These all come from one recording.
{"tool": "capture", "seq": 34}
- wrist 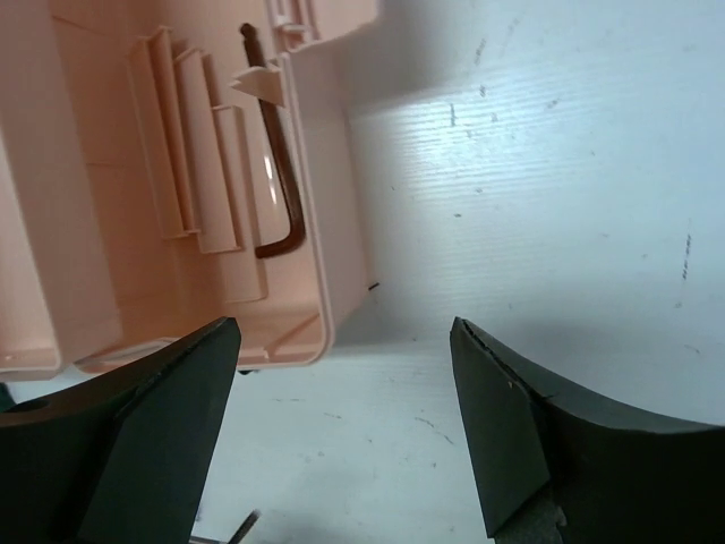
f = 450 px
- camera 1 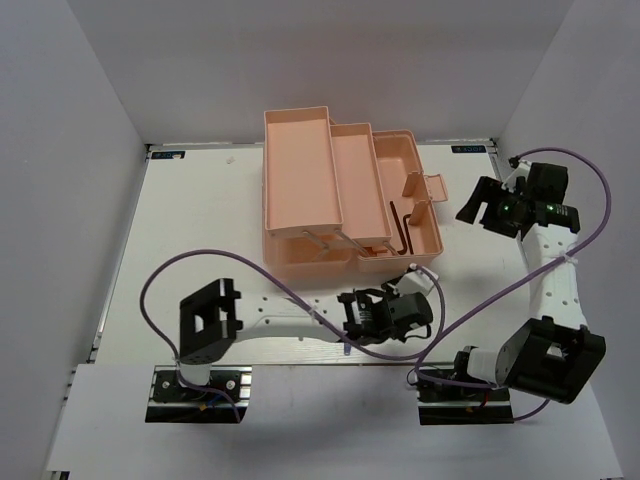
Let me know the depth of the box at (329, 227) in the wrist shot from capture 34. 25.7 centimeters
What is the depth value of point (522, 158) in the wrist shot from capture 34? 29.4 centimeters
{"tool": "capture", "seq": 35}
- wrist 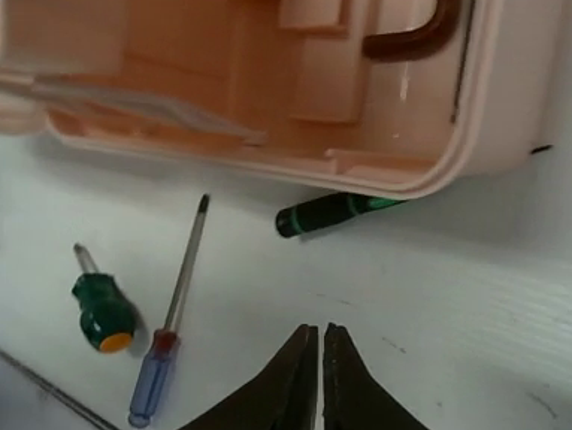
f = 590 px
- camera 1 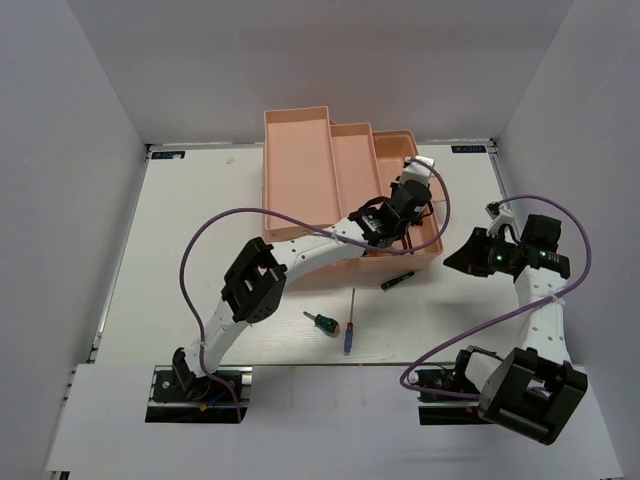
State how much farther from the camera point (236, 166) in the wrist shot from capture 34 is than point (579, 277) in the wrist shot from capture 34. 6.7 centimeters
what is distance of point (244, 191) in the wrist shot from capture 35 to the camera 36.3 centimeters
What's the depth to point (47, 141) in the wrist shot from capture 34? 24.3 centimeters
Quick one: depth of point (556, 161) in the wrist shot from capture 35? 24.5 centimeters
